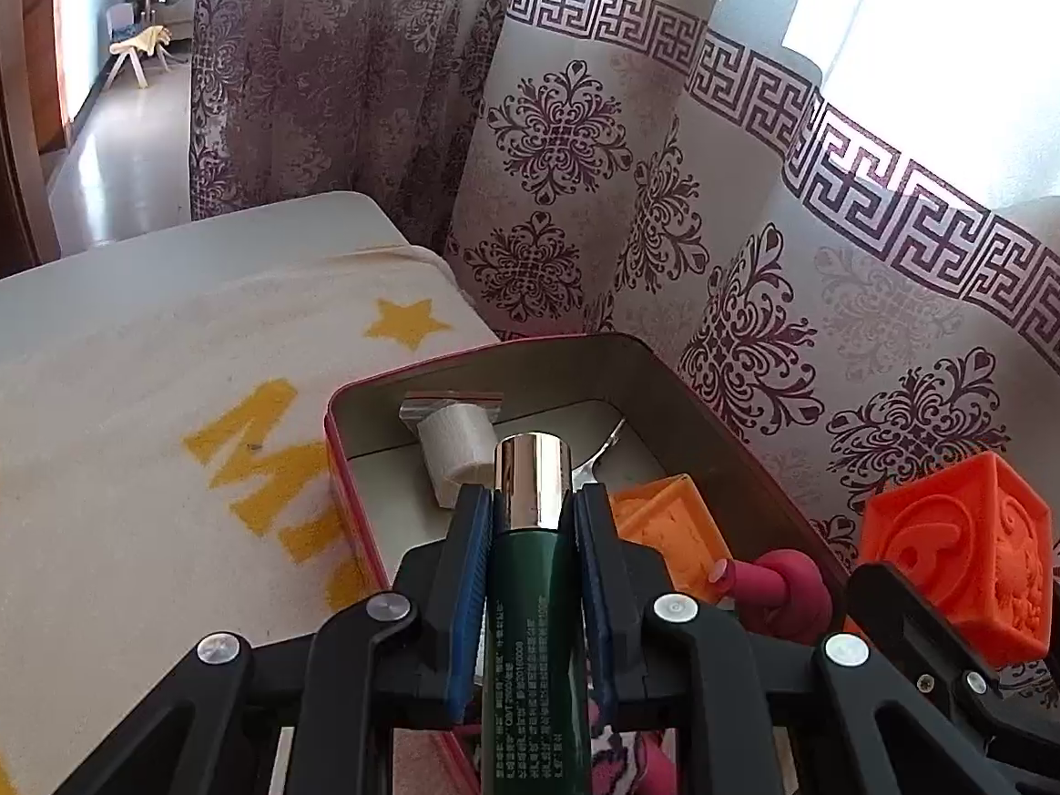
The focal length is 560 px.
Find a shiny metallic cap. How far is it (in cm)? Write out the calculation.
Location: (533, 480)
Opposite edges: (495, 482), (570, 479)
Size in the image = sqrt((570 - 495)**2 + (482 - 479)**2) = 75 px
Actual size ~ 1.6 cm
Depth = focal length * actual size / size in the image = 560 * 1.6 / 75 = 11.9 cm
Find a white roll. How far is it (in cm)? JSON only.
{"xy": [453, 443], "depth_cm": 25.4}
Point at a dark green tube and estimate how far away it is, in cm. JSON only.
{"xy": [535, 671], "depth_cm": 8.7}
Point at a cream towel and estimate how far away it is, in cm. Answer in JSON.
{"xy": [71, 489], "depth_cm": 21.5}
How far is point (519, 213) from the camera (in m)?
0.528
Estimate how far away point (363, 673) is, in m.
0.065
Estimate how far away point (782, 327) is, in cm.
26.2
